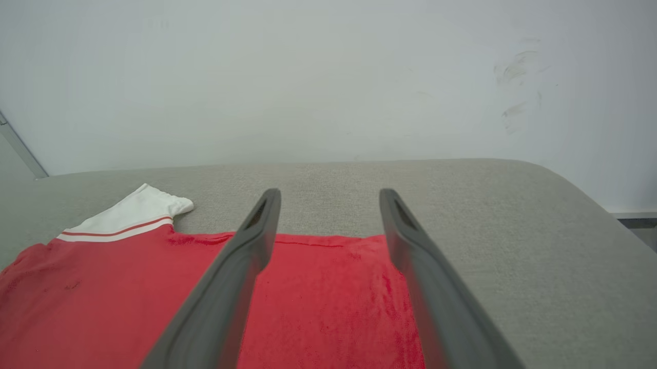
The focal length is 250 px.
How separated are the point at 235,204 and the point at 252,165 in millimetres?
132

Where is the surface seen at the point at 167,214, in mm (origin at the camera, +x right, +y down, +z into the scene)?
(-207, 43, 322)

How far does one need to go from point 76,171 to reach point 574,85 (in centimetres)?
139.3

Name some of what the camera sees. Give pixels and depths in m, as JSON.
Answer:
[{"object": "garment", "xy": [129, 296], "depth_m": 0.241}]

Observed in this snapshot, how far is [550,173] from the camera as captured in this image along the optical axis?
39.2cm

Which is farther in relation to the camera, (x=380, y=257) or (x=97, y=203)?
(x=97, y=203)

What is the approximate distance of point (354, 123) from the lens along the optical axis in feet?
1.98

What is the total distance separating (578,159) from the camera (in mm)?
595

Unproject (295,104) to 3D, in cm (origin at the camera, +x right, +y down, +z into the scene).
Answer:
(-7.5, -18.2, 59.5)

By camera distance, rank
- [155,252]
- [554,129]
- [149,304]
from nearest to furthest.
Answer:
[149,304], [155,252], [554,129]

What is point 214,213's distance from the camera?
34.5 centimetres

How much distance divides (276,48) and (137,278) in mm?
486

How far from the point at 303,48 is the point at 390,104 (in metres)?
0.23

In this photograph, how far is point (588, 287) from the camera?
21.4cm

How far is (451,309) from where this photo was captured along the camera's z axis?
0.06 m

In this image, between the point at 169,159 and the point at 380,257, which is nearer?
the point at 380,257

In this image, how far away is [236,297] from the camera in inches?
2.57

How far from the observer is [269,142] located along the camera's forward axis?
0.65m
